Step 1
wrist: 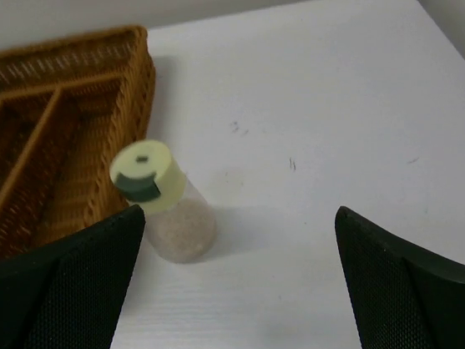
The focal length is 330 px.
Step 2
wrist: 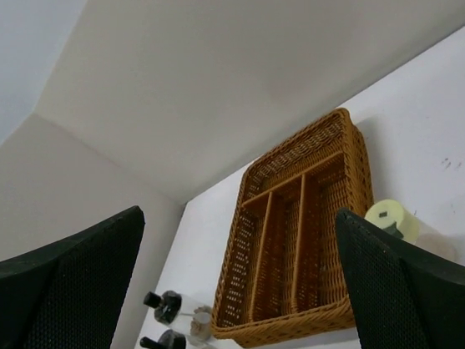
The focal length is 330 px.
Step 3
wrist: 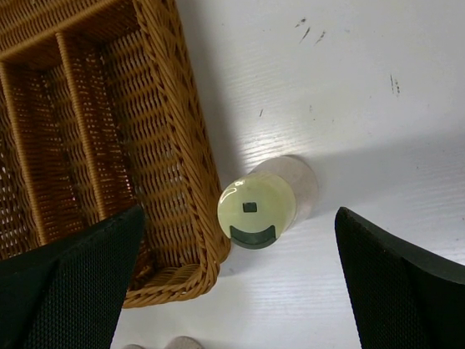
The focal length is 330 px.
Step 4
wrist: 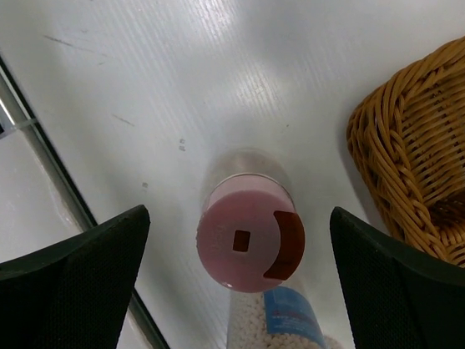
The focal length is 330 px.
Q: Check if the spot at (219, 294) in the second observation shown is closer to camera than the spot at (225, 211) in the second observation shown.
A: yes
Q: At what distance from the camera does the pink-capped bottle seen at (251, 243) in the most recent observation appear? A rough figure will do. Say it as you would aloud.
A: fourteen centimetres
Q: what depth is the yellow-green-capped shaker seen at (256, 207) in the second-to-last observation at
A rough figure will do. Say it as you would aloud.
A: twenty-one centimetres
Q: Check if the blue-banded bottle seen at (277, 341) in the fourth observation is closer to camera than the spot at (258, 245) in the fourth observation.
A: no
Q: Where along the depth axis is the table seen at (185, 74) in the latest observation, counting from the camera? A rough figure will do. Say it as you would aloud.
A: twenty-three centimetres
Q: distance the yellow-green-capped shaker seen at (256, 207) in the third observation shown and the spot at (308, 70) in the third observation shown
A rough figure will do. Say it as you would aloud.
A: fifteen centimetres
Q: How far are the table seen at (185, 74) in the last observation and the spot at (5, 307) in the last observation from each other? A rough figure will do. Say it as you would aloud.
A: nineteen centimetres
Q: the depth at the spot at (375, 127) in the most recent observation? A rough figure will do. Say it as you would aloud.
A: seventeen centimetres
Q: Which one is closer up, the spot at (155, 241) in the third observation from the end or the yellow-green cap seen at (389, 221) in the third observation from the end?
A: the yellow-green cap seen at (389, 221) in the third observation from the end
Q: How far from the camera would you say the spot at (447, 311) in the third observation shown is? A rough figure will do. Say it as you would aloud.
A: six centimetres
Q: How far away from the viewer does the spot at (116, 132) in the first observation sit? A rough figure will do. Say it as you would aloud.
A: thirty-three centimetres
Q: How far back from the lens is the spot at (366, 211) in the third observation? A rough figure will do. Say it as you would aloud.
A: twenty-eight centimetres
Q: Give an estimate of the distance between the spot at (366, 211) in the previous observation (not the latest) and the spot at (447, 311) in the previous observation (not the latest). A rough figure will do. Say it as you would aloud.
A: twenty-three centimetres
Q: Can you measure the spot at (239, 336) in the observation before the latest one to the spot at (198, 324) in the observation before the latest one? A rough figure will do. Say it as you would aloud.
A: five centimetres
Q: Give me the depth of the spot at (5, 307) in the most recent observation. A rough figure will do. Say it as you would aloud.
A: seven centimetres
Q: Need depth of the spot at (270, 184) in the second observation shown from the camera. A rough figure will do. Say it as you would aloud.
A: seventy-six centimetres
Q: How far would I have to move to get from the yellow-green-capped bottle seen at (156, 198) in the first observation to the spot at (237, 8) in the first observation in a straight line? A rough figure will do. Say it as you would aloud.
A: fifty centimetres
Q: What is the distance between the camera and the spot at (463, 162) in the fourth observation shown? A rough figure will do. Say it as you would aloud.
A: twenty-three centimetres
